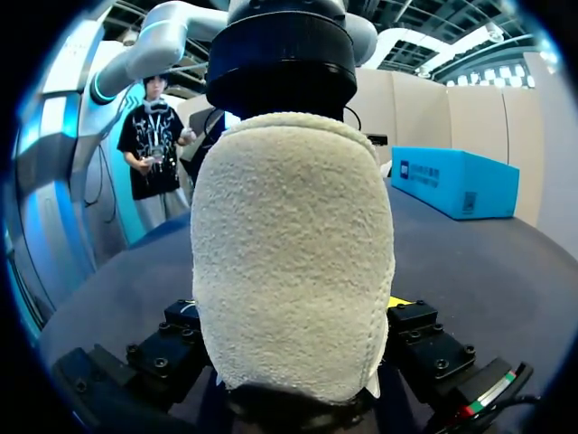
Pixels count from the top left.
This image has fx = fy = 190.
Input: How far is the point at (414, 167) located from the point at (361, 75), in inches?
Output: 70.2 in.
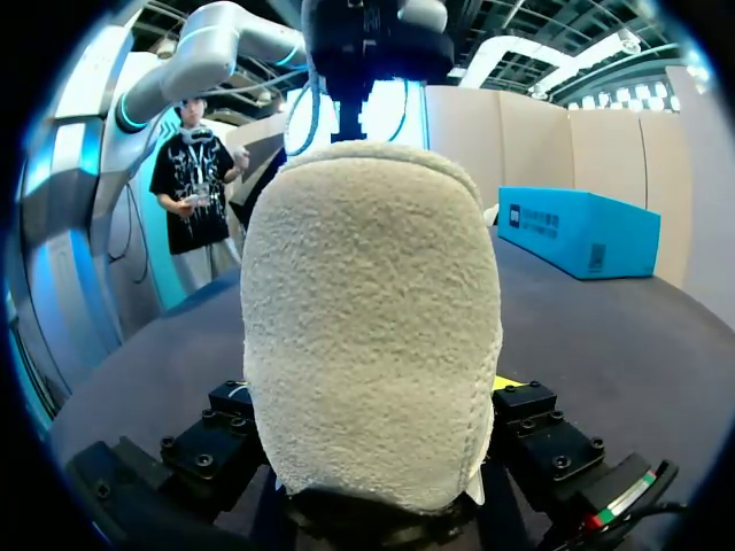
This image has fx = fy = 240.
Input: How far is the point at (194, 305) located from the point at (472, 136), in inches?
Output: 82.1 in.
